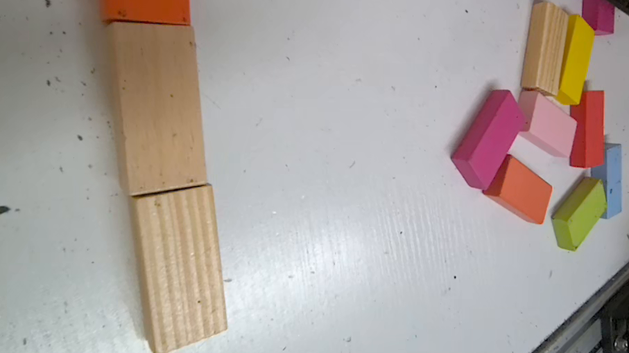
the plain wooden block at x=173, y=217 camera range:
18 cm
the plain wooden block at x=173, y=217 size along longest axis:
6 cm
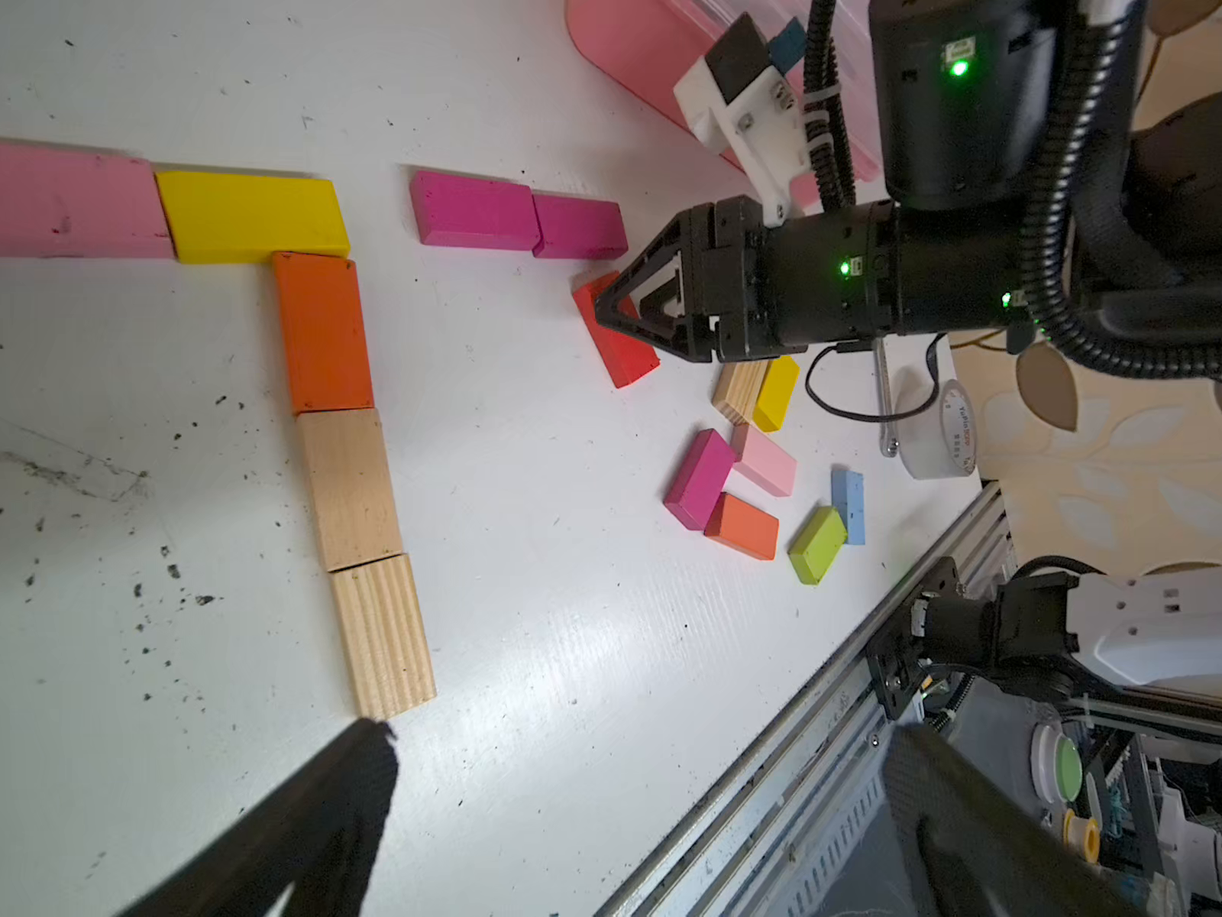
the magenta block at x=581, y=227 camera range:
29 cm
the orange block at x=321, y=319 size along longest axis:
6 cm
